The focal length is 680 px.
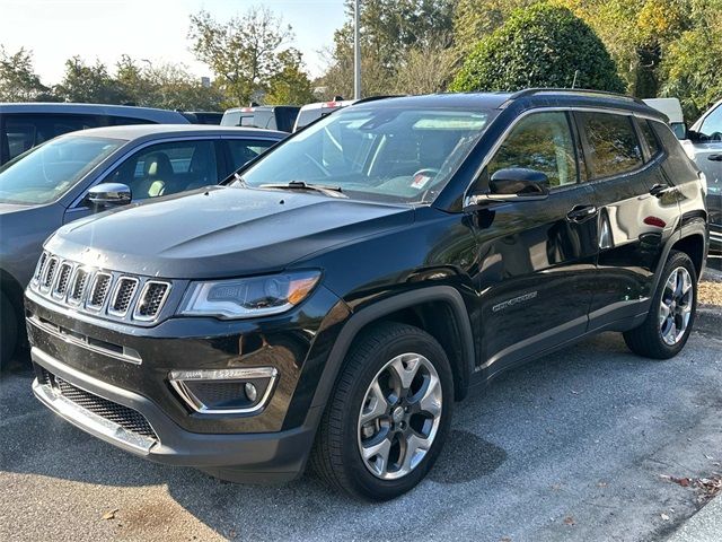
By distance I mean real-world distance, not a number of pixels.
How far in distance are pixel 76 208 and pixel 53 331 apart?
5.94 feet

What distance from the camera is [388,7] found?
45.1 meters

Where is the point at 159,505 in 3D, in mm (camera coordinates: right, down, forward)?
(-904, 1051, 3053)

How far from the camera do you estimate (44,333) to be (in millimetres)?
3078

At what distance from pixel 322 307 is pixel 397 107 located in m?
1.93

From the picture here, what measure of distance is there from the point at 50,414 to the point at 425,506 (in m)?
2.29

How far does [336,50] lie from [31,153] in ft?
99.6

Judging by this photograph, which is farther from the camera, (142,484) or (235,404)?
(142,484)

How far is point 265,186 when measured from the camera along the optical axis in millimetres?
3834

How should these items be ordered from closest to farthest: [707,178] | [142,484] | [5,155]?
[142,484] → [5,155] → [707,178]

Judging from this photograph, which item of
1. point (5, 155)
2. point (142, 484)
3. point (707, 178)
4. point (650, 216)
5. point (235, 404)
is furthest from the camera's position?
point (707, 178)

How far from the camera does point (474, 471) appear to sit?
3.39m

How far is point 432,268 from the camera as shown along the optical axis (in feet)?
10.1

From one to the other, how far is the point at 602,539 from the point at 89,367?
2248 mm

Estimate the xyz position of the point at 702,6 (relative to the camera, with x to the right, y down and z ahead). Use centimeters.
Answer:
(895, -694, 1784)

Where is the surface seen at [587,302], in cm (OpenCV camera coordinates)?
(137, 19, 411)

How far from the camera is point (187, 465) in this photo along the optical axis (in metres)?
2.62

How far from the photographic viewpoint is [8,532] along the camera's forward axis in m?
2.83

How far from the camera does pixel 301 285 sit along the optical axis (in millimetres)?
2646

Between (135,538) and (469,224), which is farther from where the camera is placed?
(469,224)

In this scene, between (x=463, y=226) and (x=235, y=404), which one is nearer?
(x=235, y=404)

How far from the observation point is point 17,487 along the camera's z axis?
3.19m

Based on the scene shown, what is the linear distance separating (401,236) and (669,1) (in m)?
20.2
